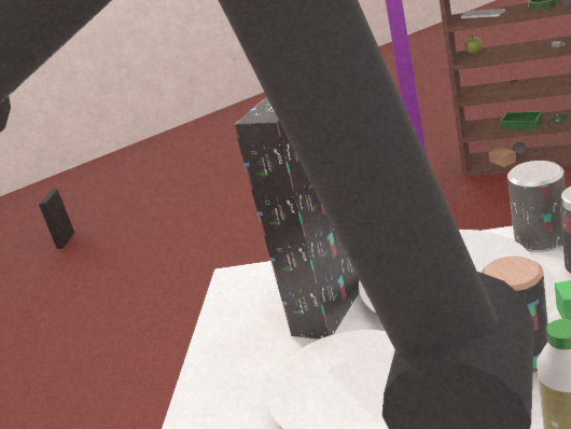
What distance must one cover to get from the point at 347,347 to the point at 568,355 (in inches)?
12.36

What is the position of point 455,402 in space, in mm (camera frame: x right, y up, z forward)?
(123, -136, 557)

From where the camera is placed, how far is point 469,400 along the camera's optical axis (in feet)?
1.813

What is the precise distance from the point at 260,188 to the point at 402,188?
0.427 metres

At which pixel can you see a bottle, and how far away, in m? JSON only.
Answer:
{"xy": [568, 390], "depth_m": 0.721}

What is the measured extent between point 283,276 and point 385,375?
17.9cm

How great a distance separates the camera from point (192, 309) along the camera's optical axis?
2522 mm

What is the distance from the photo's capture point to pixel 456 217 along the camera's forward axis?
2669 millimetres

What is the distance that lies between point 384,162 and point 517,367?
0.611 feet

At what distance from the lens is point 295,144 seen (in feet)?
1.719

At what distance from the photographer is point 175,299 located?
2608 millimetres

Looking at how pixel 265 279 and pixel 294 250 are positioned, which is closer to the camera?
pixel 294 250

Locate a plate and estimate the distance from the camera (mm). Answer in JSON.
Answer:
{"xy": [334, 388], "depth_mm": 915}

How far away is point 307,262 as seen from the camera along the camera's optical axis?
0.955 m

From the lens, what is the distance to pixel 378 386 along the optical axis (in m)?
0.901

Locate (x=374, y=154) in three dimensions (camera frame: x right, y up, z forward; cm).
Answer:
(5.8, 3.9, 50.4)

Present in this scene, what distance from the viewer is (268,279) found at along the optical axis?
1178 mm
